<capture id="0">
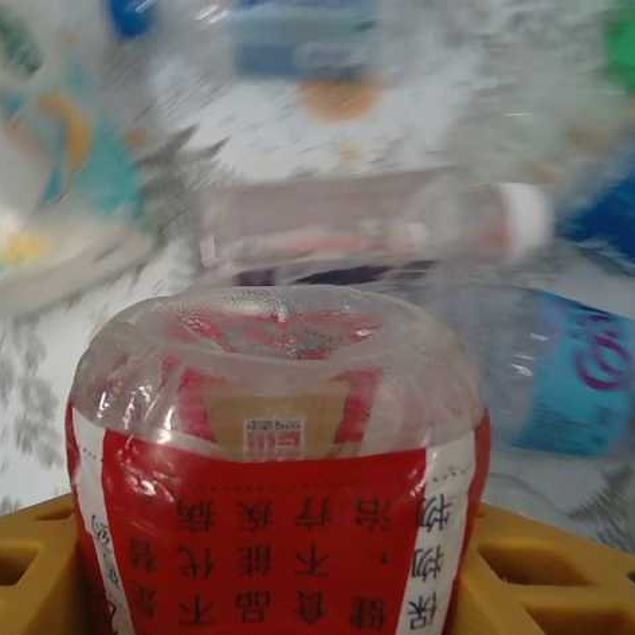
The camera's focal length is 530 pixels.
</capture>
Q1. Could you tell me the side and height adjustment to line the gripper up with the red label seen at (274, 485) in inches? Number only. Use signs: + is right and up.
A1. 0.1, 1.2

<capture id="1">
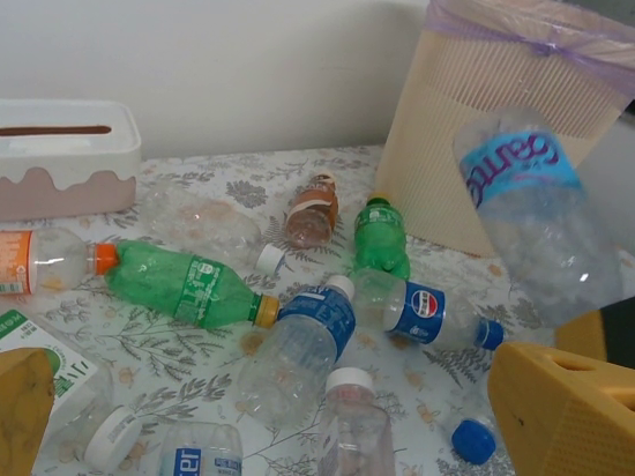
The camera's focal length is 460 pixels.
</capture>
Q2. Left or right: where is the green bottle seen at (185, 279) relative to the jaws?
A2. left

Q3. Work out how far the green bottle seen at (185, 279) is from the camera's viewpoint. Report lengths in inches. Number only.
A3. 16.1

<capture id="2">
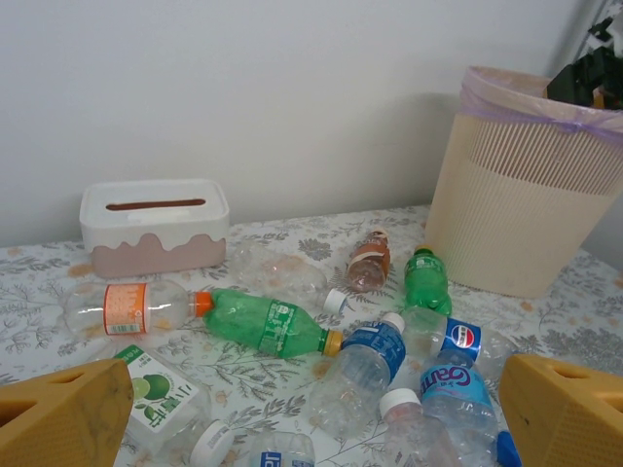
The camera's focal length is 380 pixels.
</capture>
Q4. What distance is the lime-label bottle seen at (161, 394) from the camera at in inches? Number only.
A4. 13.8

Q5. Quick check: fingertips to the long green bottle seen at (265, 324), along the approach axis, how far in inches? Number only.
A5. 10.7

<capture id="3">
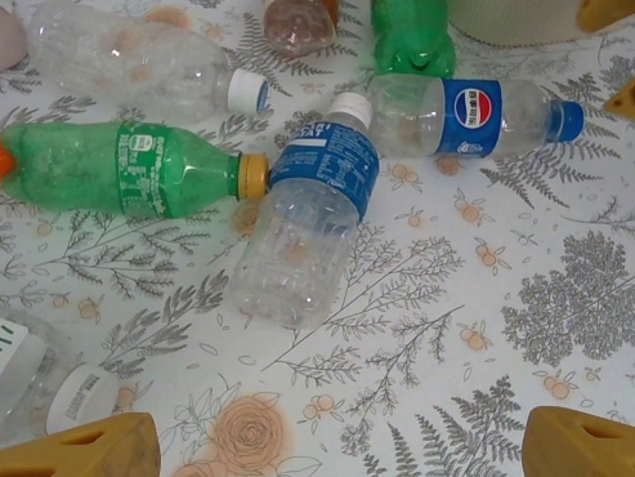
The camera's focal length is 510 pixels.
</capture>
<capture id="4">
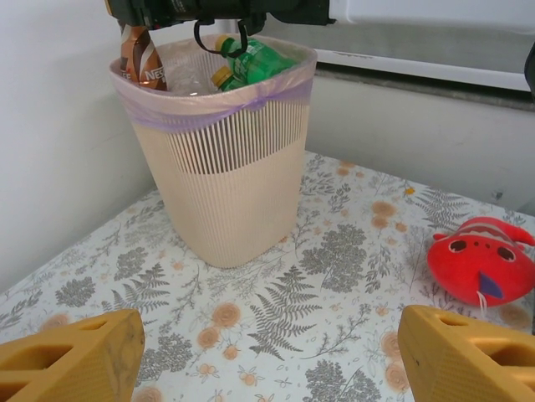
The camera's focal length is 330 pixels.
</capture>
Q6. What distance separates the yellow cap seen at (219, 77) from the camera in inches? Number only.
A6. 18.6

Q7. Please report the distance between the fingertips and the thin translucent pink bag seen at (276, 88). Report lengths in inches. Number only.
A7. 12.9

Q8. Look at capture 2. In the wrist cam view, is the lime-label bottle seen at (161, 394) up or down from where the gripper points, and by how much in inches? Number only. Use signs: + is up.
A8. -8.3

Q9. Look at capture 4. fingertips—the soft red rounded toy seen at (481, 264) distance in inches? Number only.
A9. 17.3

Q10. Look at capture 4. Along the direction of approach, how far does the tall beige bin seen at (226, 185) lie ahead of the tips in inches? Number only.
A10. 12.7

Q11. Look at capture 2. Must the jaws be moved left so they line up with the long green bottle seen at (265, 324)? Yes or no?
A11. yes

